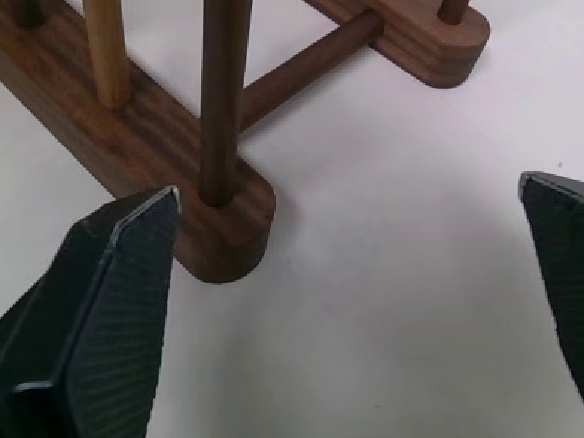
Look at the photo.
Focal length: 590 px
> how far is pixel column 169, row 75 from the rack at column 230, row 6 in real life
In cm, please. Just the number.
8.3
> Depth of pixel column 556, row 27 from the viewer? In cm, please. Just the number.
20.0
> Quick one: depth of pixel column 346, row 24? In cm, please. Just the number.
17.6
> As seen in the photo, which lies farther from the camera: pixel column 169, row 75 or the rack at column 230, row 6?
pixel column 169, row 75
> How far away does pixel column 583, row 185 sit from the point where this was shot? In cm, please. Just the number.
9.0
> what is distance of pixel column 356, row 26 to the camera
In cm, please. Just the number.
17.6
